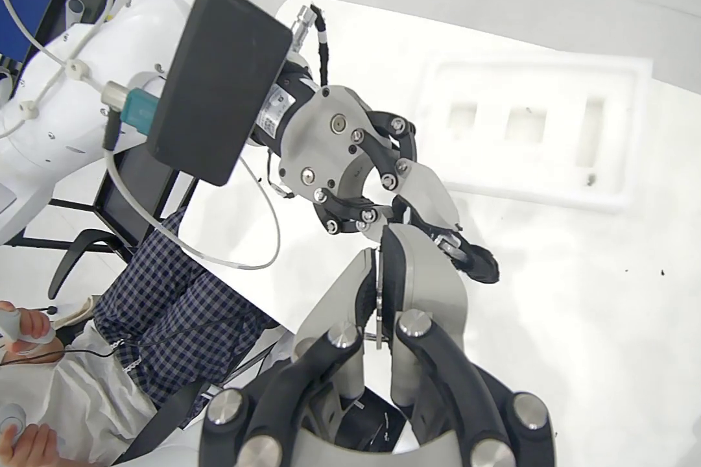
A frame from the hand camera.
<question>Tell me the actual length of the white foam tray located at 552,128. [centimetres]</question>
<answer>31.1 centimetres</answer>
